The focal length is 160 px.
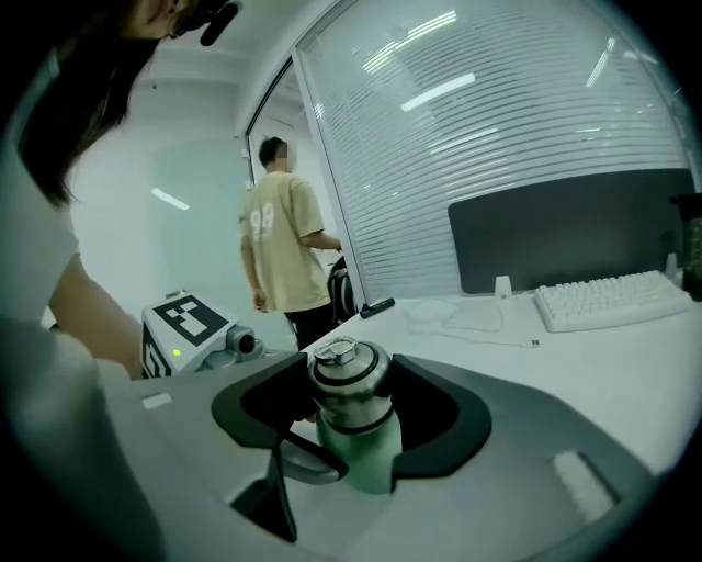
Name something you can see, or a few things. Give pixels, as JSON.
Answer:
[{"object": "dark panel", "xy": [570, 231]}, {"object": "person", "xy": [282, 247]}]

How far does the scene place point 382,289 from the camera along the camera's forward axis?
0.621 meters

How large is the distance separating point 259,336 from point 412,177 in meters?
1.427

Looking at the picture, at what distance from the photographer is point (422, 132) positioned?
370mm

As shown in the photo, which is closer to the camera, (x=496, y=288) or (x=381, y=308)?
(x=496, y=288)

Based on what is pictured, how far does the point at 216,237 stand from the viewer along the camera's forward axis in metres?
1.031

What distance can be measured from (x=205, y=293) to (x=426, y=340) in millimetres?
1368

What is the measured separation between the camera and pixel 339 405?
0.074 metres

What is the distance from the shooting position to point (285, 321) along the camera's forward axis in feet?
4.428

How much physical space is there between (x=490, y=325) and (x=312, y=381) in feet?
1.118

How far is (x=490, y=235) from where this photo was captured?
1.037 ft

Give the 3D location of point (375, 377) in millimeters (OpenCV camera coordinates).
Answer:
(13, 54, 79)

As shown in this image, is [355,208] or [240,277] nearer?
[355,208]

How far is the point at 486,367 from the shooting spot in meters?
0.173

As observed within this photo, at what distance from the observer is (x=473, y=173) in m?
0.330

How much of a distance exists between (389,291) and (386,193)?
34.2 centimetres

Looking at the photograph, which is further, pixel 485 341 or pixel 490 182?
pixel 490 182

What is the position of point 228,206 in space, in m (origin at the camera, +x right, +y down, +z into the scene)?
(-0.974, -0.533, 1.090)
